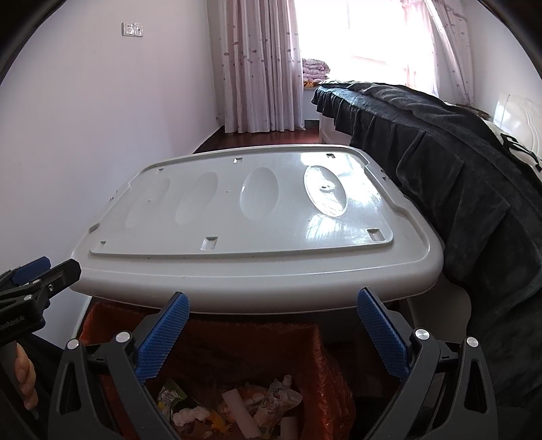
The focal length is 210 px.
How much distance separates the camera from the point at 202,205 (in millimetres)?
347

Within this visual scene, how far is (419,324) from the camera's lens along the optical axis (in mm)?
335

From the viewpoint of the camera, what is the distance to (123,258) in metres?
0.26

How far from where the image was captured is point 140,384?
41 millimetres

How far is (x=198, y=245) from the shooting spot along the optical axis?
0.27 metres

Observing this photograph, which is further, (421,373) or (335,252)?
(335,252)

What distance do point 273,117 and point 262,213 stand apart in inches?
75.27

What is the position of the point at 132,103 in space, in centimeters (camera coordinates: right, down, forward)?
(-63.6, -59.5, 63.5)

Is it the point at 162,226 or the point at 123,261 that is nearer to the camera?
the point at 123,261

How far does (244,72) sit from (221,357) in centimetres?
212.1

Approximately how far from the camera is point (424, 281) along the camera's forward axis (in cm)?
20.0

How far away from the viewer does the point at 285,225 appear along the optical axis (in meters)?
0.29

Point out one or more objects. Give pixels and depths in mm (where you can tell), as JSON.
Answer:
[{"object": "trash", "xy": [236, 409], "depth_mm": 317}, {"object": "bin", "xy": [325, 358], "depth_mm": 197}, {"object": "bed", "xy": [457, 169]}, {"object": "grey lid", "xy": [257, 216], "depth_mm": 310}]

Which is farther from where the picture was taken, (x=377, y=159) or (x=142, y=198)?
(x=377, y=159)

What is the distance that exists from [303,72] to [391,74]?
1.22 metres

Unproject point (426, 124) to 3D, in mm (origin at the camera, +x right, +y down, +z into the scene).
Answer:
(304, -219, 284)

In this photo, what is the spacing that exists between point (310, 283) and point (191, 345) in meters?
0.22

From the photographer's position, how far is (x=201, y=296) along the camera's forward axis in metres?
0.21
